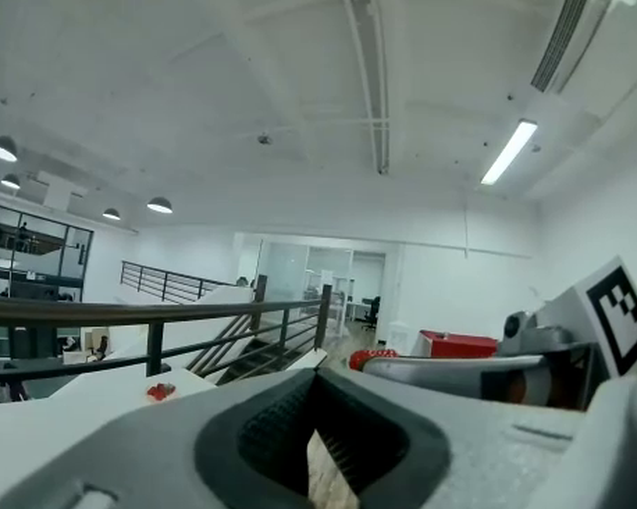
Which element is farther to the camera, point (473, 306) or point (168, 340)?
point (473, 306)

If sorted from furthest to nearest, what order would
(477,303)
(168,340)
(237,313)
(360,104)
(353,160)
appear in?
1. (353,160)
2. (477,303)
3. (360,104)
4. (168,340)
5. (237,313)

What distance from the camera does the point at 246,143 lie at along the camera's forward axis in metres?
3.781

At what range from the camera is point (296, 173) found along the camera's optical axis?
438.2 centimetres

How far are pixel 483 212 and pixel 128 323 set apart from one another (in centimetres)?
471.2

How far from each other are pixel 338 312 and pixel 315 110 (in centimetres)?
480.3

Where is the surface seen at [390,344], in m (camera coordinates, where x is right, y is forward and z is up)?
(1.091, 2.919, -1.353)

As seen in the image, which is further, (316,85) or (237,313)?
(316,85)

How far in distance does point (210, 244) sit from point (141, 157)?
9.114ft

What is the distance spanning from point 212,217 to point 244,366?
11.802ft

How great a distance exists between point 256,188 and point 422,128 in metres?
3.529

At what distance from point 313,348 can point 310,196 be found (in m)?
2.959

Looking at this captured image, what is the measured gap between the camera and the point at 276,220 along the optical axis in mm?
4391

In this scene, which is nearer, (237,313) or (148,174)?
(237,313)

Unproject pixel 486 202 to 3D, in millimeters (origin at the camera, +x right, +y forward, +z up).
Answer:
(3091, 3254, 1005)

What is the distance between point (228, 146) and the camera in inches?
152.37

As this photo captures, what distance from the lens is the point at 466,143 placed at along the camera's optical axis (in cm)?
266.1

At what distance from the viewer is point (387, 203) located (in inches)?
149.59

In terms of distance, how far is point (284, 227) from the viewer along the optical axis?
4299 mm

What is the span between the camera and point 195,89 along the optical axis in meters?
2.401

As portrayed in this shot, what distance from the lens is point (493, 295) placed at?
9.961 ft

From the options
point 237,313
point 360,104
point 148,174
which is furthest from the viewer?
point 148,174

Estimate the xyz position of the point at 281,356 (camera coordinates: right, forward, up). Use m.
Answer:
(-0.394, 2.064, -1.089)
